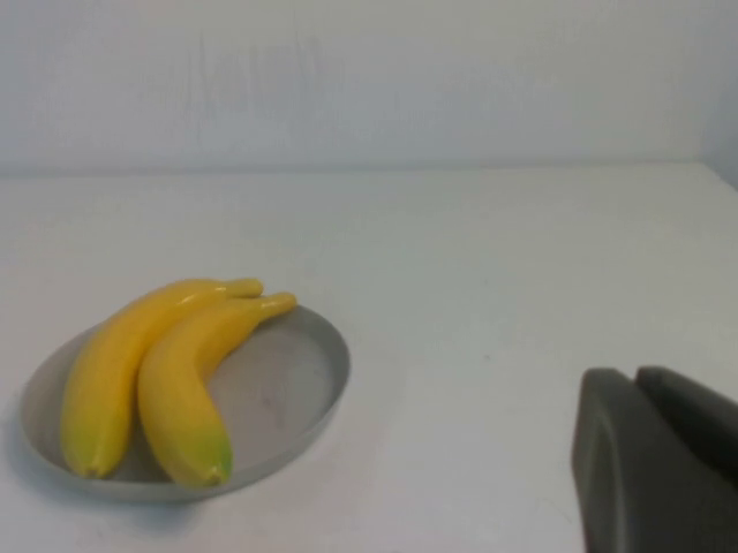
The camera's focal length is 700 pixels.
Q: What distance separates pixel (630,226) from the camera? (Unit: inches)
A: The z-distance from the camera to pixel (630,226) is 26.2 in.
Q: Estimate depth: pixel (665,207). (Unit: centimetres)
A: Relative to the camera, pixel (665,207) sits at a depth of 70.9 cm.
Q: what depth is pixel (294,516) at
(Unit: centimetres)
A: Pixel (294,516) lies at roughly 34.1 cm from the camera.
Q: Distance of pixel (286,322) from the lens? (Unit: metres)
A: Pixel (286,322) has a depth from the camera of 0.493 m.
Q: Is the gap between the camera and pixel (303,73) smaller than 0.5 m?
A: no
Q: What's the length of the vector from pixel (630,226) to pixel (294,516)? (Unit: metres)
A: Measured point to point, pixel (630,226) and pixel (294,516) are 0.465 m apart.
